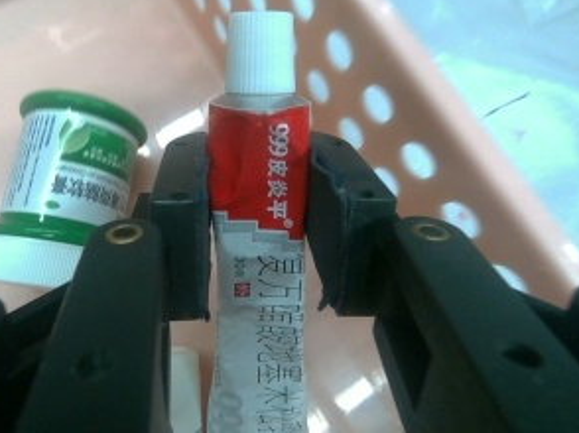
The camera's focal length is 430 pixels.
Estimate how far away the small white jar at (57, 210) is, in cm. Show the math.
Actual span ≈ 5.5 cm
Opposite edges: (36, 283), (91, 94)
Apparent span = √((91 − 36)² + (283 − 94)²) = 197 px
Depth = focal length × actual span ÷ apparent span = 430 × 5.5 ÷ 197 = 12.0 cm
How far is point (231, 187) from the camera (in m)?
0.083
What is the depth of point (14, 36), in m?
0.165
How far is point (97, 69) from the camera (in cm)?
16.4
